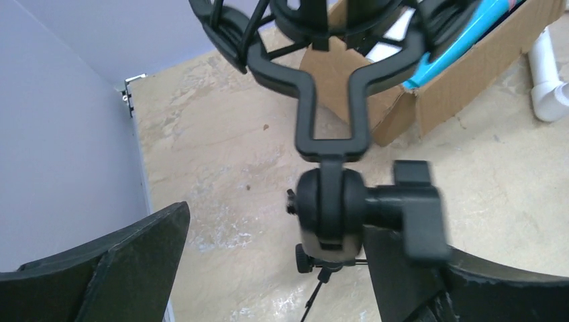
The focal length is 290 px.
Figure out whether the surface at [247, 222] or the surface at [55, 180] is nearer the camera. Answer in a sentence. Between the surface at [55, 180] and the surface at [247, 222], the one closer to the camera is the surface at [55, 180].
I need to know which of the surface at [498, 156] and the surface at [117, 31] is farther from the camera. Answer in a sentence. Measured from the camera, the farther of the surface at [498, 156] and the surface at [117, 31] is the surface at [117, 31].
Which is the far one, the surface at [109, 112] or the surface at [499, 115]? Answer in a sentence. Seen from the camera, of the surface at [109, 112] and the surface at [499, 115] the further one is the surface at [109, 112].
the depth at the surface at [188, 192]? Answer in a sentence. Relative to the camera, the surface at [188, 192] sits at a depth of 41.5cm.
